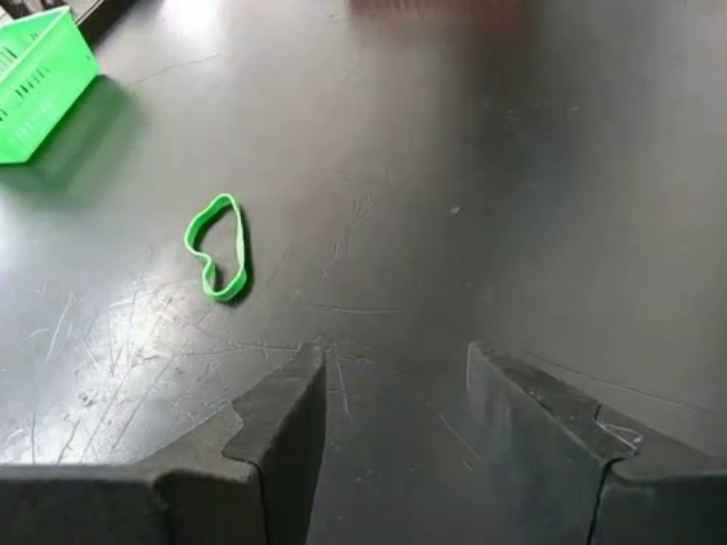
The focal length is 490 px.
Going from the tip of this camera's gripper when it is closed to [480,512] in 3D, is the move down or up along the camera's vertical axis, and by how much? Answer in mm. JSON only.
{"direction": "down", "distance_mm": 55}

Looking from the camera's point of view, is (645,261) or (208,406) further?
(208,406)

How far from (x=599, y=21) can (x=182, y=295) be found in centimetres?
26.2

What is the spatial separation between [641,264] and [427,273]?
8.0cm

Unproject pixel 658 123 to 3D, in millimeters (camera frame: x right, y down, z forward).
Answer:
(125, -64, 211)

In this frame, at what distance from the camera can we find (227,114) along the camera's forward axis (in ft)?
1.116

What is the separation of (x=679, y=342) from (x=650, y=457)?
122 mm

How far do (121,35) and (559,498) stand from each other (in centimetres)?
59.4

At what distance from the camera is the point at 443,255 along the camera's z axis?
21.2cm

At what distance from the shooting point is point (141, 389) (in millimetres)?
231

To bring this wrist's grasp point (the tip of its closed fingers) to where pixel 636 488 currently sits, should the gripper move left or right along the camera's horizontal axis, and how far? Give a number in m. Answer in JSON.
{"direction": "right", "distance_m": 0.021}

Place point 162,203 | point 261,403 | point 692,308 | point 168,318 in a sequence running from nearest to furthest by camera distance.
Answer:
point 261,403, point 692,308, point 168,318, point 162,203

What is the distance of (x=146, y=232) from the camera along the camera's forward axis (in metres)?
0.299

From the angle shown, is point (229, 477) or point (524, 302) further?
point (524, 302)

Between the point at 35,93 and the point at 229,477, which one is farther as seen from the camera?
the point at 35,93

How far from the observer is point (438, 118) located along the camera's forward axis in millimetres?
261

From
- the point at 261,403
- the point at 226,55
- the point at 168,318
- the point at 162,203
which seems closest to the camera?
the point at 261,403

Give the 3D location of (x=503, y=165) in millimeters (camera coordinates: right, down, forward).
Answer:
(64, -49, 228)

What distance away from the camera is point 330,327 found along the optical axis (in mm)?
212

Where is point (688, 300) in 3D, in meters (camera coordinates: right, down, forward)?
(0.110, 0.009, 0.167)

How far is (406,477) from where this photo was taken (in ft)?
0.549

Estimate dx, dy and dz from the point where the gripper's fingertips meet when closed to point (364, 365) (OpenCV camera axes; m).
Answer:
(-0.008, 0.017, 0.087)

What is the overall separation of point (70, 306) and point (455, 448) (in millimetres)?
241

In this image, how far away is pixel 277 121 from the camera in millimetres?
314

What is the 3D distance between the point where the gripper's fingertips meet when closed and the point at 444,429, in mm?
74

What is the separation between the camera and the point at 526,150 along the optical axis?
22.8 centimetres

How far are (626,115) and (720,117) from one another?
34mm
